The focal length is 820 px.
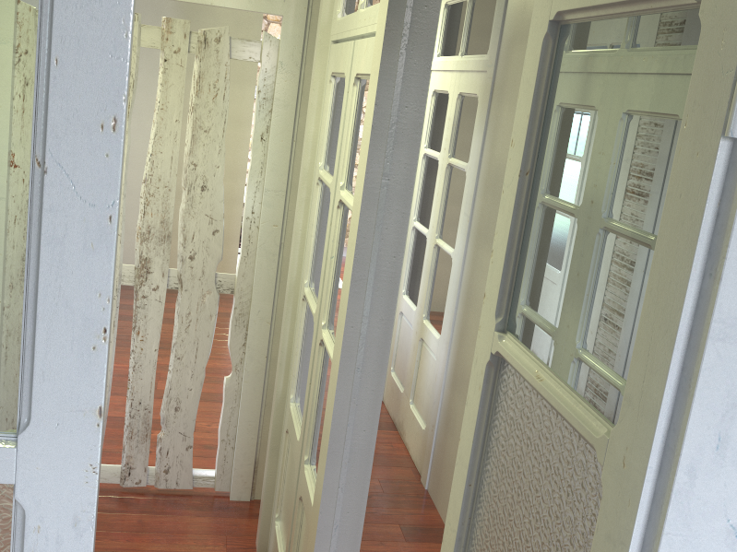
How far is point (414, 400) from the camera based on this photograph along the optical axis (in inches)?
181

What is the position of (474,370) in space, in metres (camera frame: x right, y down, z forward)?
(0.17, 0.15, 1.29)

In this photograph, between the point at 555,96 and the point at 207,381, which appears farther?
the point at 207,381

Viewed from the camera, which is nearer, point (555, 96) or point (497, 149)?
point (555, 96)

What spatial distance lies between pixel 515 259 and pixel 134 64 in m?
2.53

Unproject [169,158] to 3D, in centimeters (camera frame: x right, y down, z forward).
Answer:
(-84, -49, 340)

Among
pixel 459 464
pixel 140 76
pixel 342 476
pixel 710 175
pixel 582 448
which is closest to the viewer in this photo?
pixel 710 175

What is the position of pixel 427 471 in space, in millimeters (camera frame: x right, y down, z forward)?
(296, 985, 4164)

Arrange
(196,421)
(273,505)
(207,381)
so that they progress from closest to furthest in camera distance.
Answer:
(273,505)
(196,421)
(207,381)

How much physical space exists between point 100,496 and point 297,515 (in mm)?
1391

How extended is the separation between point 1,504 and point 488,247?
10.0 feet

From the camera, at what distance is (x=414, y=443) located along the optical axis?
4468mm

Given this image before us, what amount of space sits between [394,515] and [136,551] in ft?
3.96

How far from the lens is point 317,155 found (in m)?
2.97

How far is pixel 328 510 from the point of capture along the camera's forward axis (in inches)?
81.6

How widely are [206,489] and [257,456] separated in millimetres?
319

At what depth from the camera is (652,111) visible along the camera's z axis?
2.87 ft

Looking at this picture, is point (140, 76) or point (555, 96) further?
point (140, 76)

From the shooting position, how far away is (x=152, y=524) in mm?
3499

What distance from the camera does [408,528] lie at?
378 cm

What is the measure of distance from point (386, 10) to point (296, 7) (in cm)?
161

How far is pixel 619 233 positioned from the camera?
36.4 inches

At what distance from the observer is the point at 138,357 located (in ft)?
11.8
